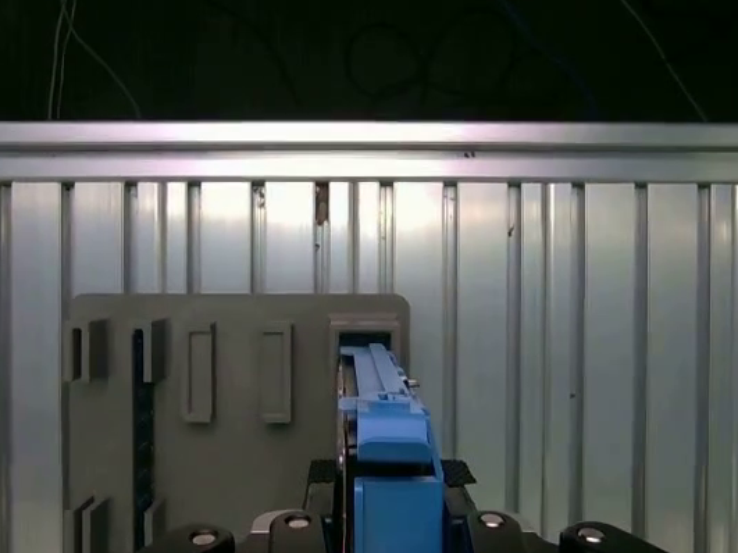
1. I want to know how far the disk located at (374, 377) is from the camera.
186mm, roughly.
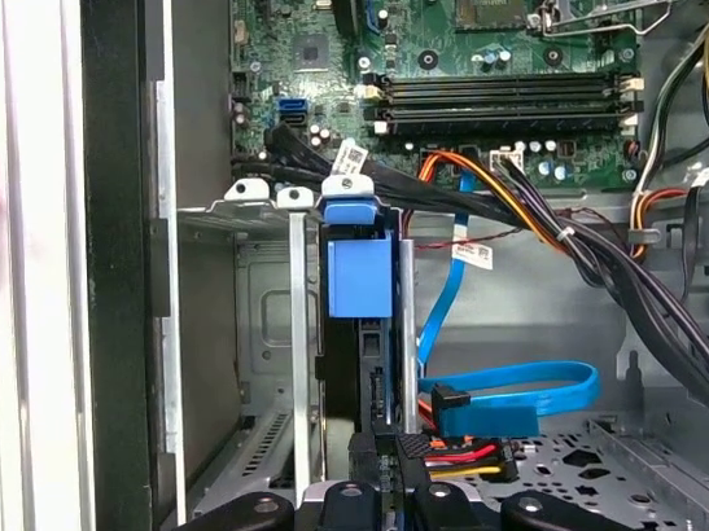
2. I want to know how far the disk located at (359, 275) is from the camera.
173mm, roughly.
